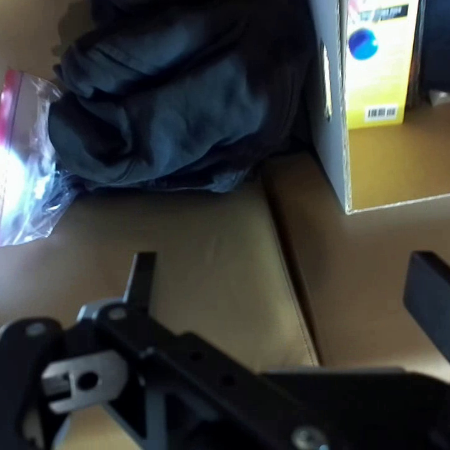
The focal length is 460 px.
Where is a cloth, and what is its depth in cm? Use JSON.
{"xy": [172, 112], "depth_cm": 60.7}
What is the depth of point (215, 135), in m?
0.63
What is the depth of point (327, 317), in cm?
56.1
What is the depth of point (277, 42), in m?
0.59
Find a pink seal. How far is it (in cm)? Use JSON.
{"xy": [2, 117], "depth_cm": 71.9}
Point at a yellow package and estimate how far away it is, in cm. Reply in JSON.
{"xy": [375, 80], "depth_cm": 76.2}
